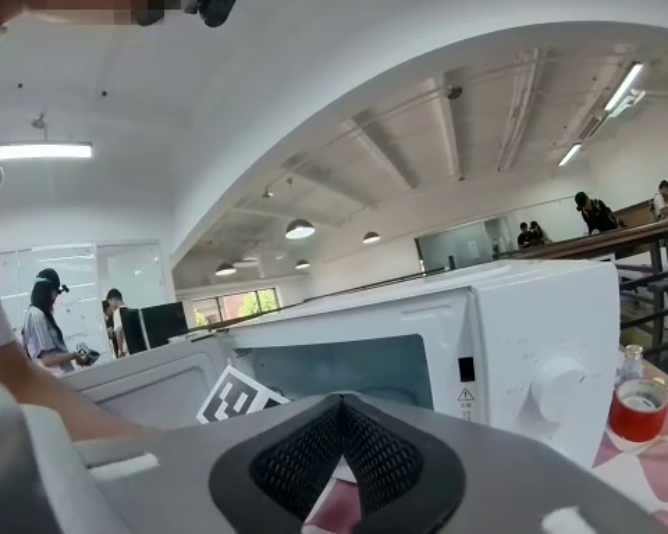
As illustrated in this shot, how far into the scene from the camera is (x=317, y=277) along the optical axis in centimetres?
565.5

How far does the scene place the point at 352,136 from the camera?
335.7cm

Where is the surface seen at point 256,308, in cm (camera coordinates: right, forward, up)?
(-198.2, 516.2, -102.7)

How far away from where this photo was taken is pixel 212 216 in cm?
219.9

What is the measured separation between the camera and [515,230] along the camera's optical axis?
392.9 centimetres

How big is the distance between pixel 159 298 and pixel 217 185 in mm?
1967

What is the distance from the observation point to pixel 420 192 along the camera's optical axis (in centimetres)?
506.9

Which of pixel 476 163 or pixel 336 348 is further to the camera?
pixel 476 163

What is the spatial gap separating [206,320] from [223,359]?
17.414ft

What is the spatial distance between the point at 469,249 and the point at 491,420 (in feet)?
17.940

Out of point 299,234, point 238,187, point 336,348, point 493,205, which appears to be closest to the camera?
point 336,348

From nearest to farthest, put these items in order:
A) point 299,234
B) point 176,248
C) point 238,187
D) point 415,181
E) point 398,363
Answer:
1. point 398,363
2. point 238,187
3. point 176,248
4. point 299,234
5. point 415,181

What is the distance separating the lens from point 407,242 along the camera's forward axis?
513.7 centimetres

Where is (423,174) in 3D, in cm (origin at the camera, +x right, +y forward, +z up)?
(225.8, 494.8, 240.5)

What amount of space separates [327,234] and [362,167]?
6.669ft

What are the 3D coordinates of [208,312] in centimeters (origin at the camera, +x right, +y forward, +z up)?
(-307.7, 465.5, -104.9)

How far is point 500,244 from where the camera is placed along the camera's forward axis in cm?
413.8

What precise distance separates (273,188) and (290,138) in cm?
285.1

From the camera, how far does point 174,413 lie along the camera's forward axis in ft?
0.693

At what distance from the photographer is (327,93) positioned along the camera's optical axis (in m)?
1.182

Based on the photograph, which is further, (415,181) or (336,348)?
(415,181)

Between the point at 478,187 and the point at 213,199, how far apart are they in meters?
5.389

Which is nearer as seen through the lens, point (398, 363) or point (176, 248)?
point (398, 363)
